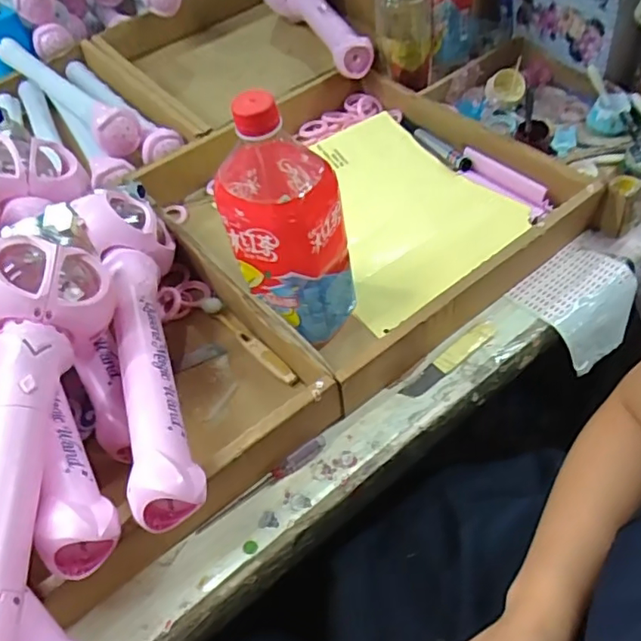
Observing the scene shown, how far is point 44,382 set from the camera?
379 millimetres

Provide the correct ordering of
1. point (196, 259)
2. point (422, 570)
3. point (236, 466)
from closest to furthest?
point (236, 466) < point (422, 570) < point (196, 259)

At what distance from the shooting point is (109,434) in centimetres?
44.1

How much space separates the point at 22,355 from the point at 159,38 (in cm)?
74.3

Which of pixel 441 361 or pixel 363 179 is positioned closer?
pixel 441 361

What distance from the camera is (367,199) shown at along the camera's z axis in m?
0.639

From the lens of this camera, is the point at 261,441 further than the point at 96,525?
Yes

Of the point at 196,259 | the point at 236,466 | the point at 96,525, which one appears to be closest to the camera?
the point at 96,525

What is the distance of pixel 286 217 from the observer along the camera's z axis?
413 millimetres

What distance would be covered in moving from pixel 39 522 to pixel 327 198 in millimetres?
291

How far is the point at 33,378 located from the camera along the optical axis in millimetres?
373

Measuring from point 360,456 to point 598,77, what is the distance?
57.2 centimetres

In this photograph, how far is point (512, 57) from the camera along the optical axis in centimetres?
76.3

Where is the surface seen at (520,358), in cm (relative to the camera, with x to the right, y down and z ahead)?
(18.5, 3.6, 51.0)

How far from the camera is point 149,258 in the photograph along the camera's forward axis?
0.515 meters

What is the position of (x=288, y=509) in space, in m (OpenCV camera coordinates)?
(-0.025, 0.150, 0.433)

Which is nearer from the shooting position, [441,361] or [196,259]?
[441,361]

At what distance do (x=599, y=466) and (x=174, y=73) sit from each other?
2.623 feet

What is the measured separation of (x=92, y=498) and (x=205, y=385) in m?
0.167

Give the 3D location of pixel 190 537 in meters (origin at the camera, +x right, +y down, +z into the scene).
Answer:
(-0.101, 0.169, 0.428)

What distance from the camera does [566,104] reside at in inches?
29.21

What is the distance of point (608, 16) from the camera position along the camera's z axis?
2.165 feet

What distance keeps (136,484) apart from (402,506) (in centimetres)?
28.6
